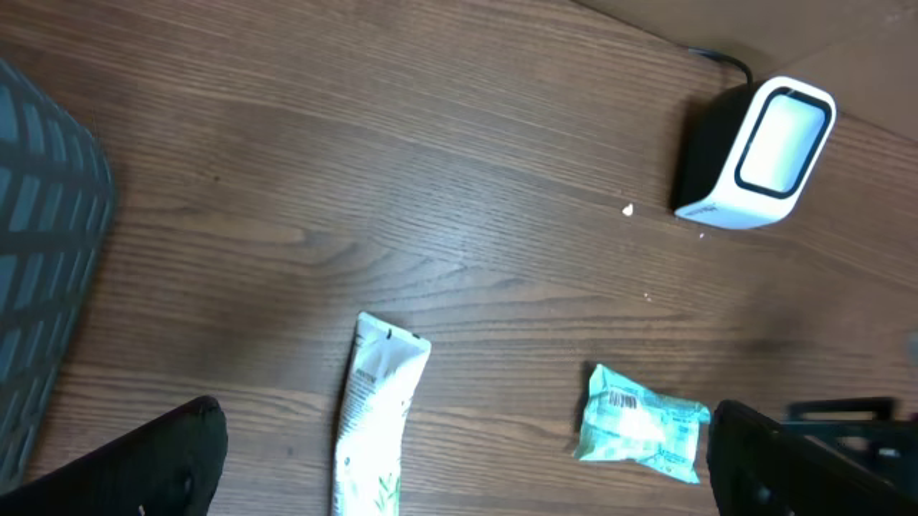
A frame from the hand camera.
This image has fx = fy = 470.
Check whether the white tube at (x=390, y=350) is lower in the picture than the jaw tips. no
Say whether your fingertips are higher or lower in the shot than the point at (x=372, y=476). higher
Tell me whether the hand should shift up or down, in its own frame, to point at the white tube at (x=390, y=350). down
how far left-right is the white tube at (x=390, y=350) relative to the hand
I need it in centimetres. left: 5.1
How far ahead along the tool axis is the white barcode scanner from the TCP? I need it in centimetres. 31.9
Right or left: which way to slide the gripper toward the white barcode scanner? right
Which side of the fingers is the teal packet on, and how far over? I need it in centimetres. right: 16.1
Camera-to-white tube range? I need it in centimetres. 33.6
